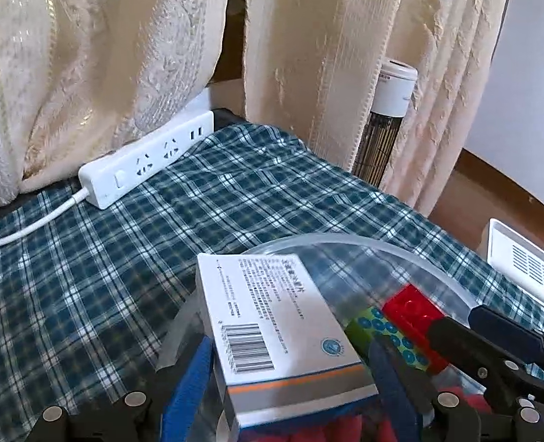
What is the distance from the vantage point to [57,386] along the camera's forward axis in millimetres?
145

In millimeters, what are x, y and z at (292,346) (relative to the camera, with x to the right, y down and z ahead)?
(9, 54, 122)

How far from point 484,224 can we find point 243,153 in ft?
6.23

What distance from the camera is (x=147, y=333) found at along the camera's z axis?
0.19 metres

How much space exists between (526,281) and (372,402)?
1.764ft

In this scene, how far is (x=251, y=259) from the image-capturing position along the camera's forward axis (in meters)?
0.17

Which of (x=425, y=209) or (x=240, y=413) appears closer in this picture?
(x=240, y=413)

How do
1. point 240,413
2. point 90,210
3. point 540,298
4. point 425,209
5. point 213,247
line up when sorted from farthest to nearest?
point 425,209 > point 540,298 > point 90,210 > point 213,247 > point 240,413

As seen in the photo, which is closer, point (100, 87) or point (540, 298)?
point (100, 87)

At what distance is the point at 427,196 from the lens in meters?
1.32

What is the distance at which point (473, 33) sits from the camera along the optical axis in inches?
28.77

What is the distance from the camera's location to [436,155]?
3.874 ft

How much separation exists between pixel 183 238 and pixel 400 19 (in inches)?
28.30

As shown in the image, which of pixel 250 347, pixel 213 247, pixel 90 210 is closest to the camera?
pixel 250 347

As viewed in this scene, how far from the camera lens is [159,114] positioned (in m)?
0.28

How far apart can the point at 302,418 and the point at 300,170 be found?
291mm

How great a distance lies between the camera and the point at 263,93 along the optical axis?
1.553 ft

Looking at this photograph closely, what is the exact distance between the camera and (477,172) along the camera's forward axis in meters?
2.06

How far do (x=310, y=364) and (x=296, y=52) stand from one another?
1.510 feet

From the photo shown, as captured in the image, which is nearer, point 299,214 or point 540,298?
point 299,214

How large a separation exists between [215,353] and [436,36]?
798 millimetres

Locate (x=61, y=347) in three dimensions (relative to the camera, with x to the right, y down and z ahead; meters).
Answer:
(-0.157, 0.085, 0.167)

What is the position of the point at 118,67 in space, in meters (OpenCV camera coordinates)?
(-0.159, -0.163, 0.255)
